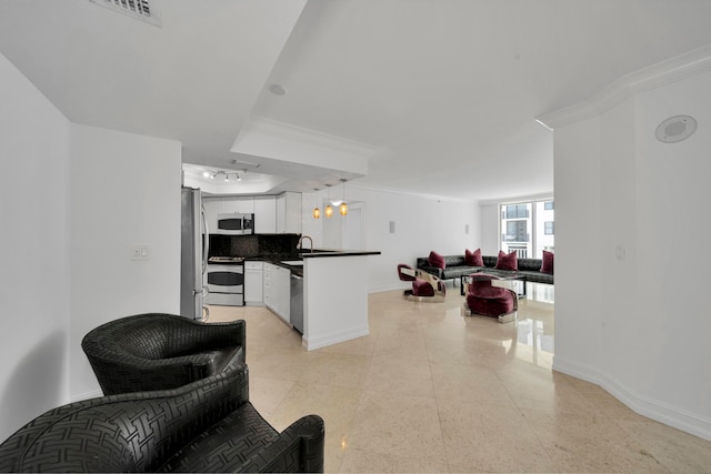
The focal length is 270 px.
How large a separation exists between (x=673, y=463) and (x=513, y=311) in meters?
2.86

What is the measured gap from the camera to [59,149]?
189 centimetres

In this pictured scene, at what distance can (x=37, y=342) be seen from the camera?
5.46 ft

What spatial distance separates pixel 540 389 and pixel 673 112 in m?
2.32

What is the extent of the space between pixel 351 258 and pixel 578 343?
2.48 m

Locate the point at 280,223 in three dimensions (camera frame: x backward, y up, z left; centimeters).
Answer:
(-546, 27, 153)

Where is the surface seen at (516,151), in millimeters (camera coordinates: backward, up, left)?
(-3852, 1229, -2306)

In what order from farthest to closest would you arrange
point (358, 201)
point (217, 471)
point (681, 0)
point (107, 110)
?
point (358, 201), point (107, 110), point (681, 0), point (217, 471)

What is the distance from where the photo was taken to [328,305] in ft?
11.0

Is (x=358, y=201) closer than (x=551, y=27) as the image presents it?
No

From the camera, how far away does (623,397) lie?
6.89 ft

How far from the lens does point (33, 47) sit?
1235 millimetres

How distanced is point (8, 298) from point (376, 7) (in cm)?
242

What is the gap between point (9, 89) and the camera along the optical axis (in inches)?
52.6

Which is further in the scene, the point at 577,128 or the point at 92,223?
the point at 577,128

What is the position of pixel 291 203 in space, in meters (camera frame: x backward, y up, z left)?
(-5.45, 0.68, 1.30)

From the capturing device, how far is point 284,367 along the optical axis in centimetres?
273

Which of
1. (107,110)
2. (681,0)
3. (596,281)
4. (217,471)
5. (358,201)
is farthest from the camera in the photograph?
(358,201)

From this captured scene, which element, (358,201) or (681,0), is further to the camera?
(358,201)

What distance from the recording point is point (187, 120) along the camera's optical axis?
81.6 inches

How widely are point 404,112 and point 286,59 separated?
123 centimetres

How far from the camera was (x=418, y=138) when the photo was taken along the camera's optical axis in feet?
10.8

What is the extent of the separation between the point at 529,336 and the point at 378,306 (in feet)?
8.08
